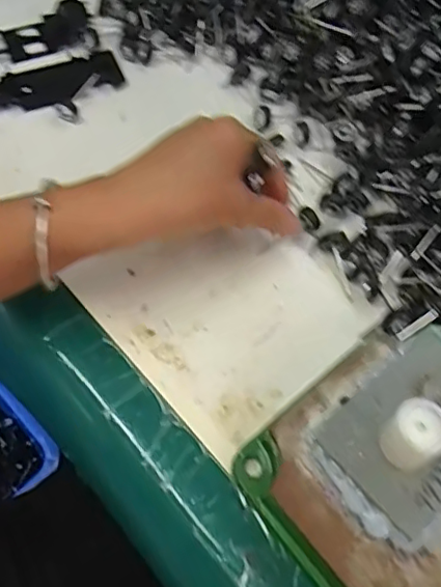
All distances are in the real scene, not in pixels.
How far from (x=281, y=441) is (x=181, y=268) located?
135mm

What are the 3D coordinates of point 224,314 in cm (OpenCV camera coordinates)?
(0.2, 1.3, 39.5)

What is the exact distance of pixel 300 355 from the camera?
0.385 m

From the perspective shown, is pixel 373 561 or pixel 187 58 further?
pixel 187 58

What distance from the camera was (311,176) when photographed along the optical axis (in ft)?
1.524

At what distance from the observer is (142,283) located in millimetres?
404

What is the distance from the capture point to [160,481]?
13.66 inches

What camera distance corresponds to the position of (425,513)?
1.028 feet

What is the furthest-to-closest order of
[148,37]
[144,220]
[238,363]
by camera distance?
1. [148,37]
2. [238,363]
3. [144,220]

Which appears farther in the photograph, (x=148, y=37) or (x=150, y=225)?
(x=148, y=37)

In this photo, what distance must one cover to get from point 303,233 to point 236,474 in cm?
16.7

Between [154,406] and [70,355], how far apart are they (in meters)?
0.062

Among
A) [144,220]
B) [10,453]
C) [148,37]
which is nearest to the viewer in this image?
[144,220]

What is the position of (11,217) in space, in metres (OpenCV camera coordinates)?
(-0.112, -0.041, 0.317)

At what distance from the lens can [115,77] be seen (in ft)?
1.605

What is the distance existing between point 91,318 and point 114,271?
0.037 metres

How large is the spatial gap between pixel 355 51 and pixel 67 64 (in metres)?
0.247

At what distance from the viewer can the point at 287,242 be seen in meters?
0.422

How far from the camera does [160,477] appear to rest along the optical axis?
348 millimetres

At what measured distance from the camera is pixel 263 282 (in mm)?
408

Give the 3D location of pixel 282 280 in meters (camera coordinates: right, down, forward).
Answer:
(0.041, -0.010, 0.409)

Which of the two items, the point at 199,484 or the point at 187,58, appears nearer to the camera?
the point at 199,484

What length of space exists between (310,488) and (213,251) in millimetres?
165
